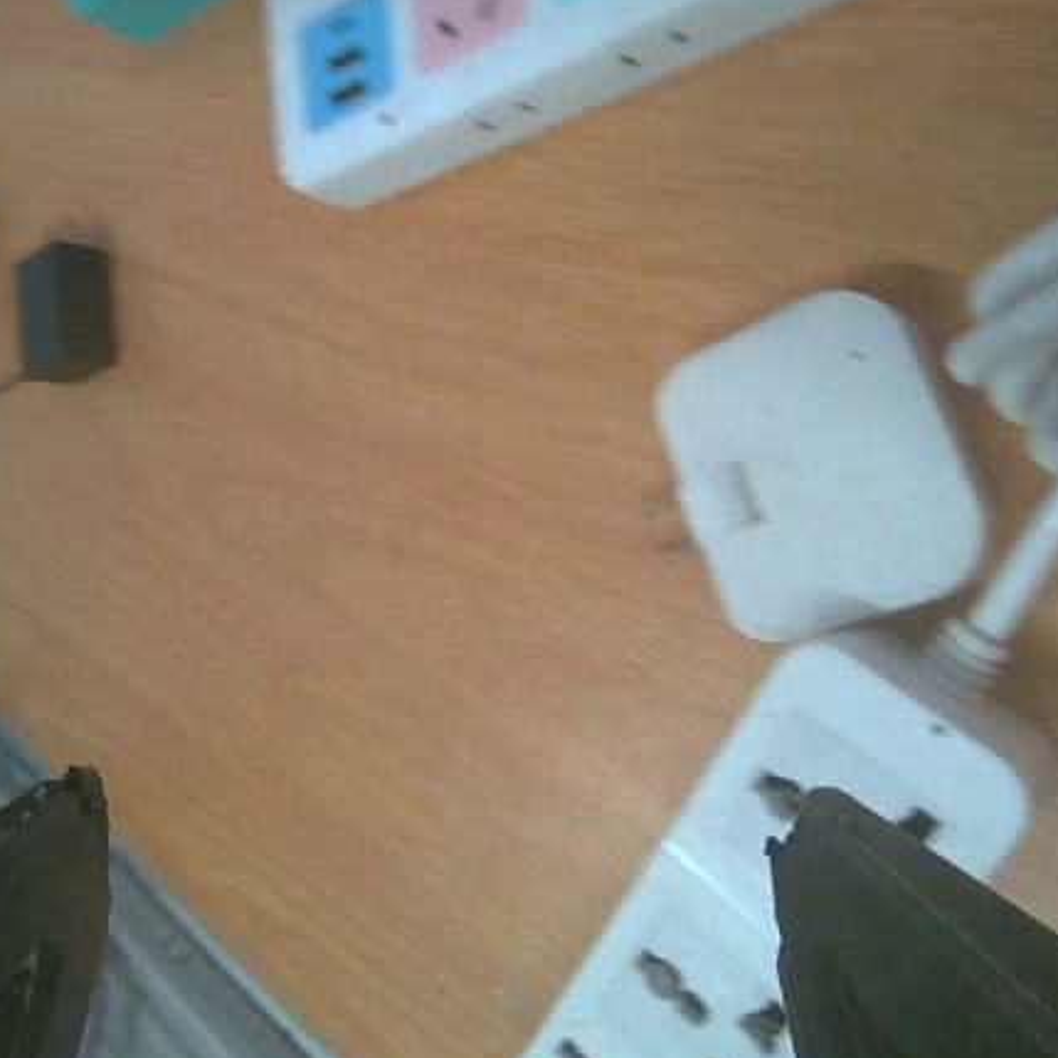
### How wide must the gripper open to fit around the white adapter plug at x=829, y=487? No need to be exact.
6 centimeters

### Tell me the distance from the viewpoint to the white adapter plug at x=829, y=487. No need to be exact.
19 centimeters

